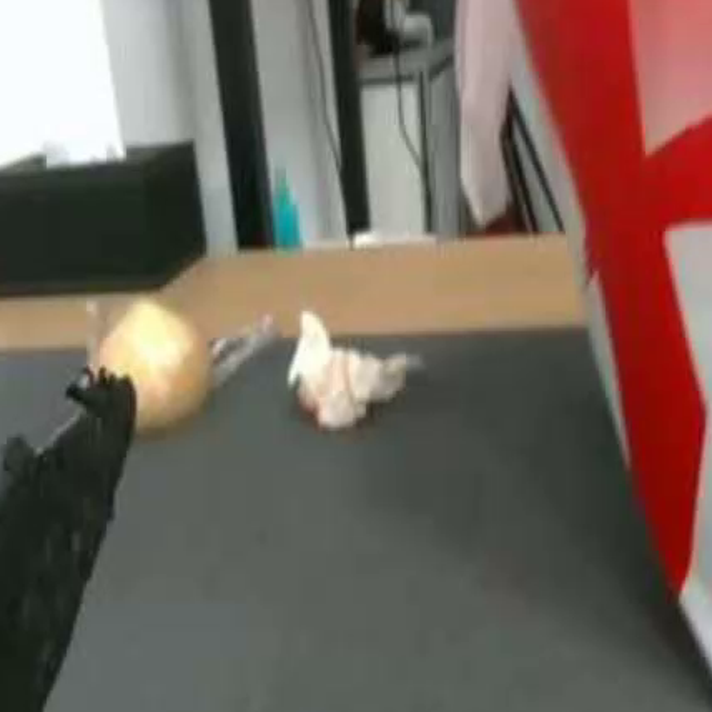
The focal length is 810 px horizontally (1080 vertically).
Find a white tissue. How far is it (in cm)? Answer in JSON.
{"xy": [336, 381], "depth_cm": 50.4}
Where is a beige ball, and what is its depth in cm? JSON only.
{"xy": [153, 348], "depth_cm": 52.3}
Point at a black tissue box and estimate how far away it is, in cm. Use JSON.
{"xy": [82, 227], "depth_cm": 80.1}
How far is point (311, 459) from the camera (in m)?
0.481
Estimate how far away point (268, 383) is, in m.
0.582
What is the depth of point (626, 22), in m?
0.273
